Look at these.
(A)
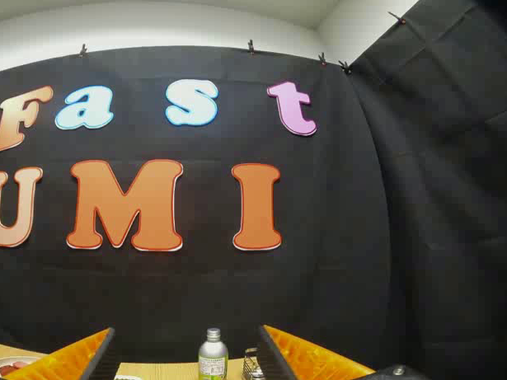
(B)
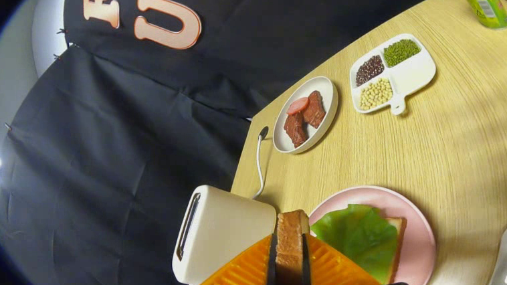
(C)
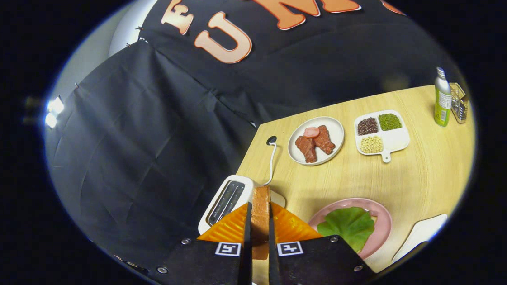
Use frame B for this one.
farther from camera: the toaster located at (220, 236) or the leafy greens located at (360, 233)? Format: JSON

{"answer": "toaster"}

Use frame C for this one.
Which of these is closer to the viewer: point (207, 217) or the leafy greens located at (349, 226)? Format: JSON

{"answer": "leafy greens located at (349, 226)"}

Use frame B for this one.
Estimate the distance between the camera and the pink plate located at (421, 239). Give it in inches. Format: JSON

{"answer_in": 5.6}

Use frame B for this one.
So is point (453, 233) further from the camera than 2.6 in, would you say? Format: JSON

{"answer": true}

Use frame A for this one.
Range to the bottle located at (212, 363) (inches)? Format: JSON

{"answer_in": 16.1}

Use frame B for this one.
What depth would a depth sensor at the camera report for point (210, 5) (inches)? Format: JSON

{"answer_in": 22.1}

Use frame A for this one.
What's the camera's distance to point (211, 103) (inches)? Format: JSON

{"answer_in": 37.7}

